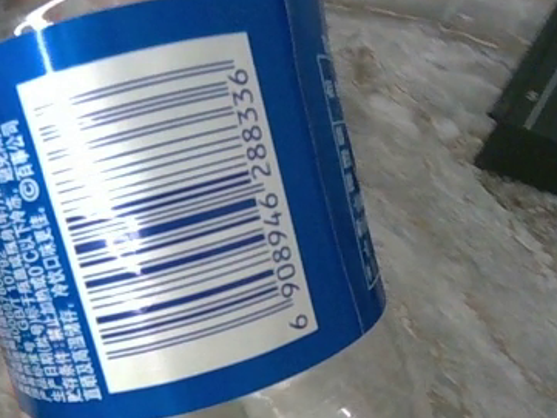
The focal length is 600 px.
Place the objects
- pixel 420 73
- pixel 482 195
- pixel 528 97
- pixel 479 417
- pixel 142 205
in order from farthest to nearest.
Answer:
pixel 420 73
pixel 482 195
pixel 528 97
pixel 479 417
pixel 142 205

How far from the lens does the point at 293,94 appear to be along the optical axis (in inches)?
2.65

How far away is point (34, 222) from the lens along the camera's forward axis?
6.0cm

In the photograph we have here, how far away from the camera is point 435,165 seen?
0.346m

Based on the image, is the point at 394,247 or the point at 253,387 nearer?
the point at 253,387

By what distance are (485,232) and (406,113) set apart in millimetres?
89

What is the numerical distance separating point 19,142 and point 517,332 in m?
0.278

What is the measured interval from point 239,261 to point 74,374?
0.021 meters

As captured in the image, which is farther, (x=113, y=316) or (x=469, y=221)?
(x=469, y=221)

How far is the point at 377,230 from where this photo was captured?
328 millimetres

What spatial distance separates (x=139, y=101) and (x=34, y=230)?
0.017 metres

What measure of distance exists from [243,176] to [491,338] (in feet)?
0.848

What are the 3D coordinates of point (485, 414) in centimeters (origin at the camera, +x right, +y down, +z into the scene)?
(9.4, 9.3, 27.1)

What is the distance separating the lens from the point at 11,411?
29.2 cm

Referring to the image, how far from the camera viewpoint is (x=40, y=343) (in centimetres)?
6.3

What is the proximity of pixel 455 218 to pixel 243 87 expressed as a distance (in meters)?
0.281

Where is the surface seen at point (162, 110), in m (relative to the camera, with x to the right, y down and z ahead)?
(-0.011, -0.010, 0.060)

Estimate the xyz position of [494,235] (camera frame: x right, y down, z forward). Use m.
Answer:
(0.111, 0.014, 0.319)

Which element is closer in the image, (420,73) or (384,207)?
(384,207)

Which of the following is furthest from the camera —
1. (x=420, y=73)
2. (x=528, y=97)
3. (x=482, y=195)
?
(x=420, y=73)

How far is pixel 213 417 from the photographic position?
2.46 inches

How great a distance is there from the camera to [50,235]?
0.060 metres

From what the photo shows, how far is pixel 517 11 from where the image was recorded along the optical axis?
40.0cm
